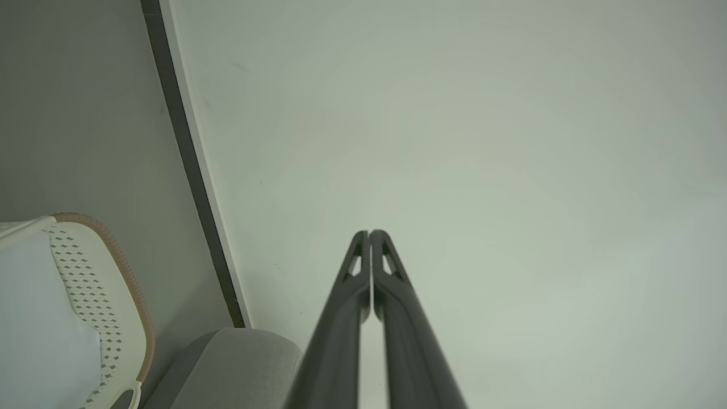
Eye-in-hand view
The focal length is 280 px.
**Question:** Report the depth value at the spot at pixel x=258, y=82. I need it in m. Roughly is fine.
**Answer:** Maybe 0.61 m.

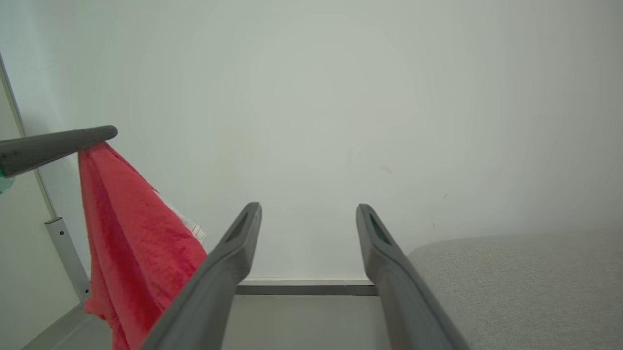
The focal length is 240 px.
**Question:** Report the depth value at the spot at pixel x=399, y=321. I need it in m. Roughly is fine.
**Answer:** Maybe 0.06 m.

